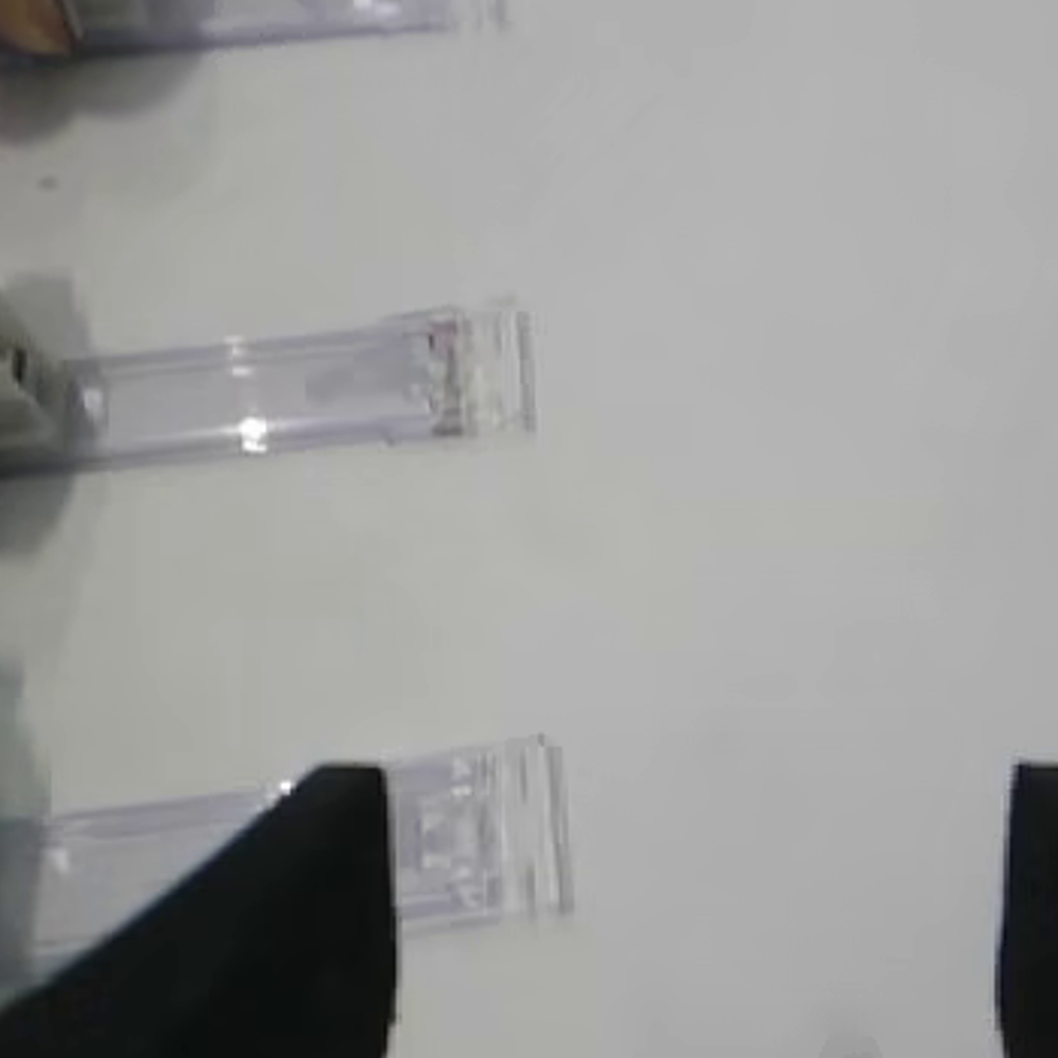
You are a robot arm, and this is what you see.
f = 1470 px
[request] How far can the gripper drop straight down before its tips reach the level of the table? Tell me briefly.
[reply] The drop is 7.5 inches.
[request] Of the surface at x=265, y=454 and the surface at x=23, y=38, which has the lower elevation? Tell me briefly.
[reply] It's the surface at x=265, y=454.
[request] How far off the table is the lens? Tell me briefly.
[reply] The camera is at 12.2 inches.
